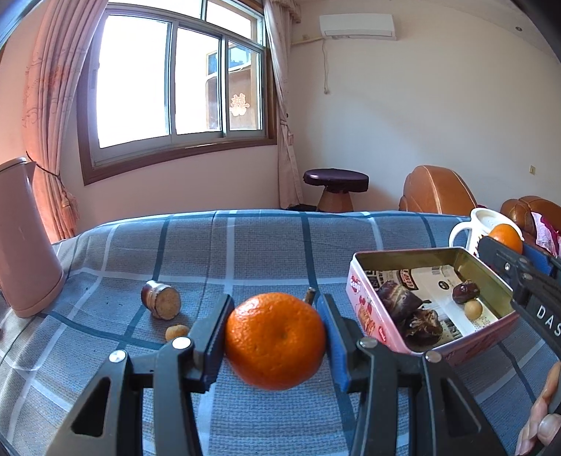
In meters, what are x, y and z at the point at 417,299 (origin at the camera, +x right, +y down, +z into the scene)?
(0.135, 0.067, 0.183)

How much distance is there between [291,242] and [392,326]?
183mm

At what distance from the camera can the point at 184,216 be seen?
32.7 centimetres

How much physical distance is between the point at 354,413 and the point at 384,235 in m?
0.249

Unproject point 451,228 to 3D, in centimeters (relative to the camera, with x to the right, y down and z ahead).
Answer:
(30.4, -0.4, 31.7)

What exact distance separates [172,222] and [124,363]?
0.291 m

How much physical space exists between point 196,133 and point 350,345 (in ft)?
5.303

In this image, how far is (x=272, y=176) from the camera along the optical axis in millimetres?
2265

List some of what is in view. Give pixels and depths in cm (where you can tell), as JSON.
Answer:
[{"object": "pink kettle", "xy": [18, 241]}, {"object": "pink tin box", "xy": [370, 322], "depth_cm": 18.2}, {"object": "small yellow round fruit", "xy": [473, 309]}, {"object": "cut brown fruit", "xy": [162, 300], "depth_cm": 20.4}, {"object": "dimpled orange mandarin", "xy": [275, 341], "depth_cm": 8.2}]

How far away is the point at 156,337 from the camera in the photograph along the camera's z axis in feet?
0.606

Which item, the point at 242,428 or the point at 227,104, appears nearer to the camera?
the point at 242,428

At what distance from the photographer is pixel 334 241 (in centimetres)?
30.5

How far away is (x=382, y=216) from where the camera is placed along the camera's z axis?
1.085 ft

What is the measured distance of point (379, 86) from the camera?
5.966ft

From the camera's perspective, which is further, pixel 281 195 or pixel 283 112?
pixel 281 195

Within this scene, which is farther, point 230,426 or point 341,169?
point 341,169

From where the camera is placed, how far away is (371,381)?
0.178 ft

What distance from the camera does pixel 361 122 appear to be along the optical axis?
2.071m
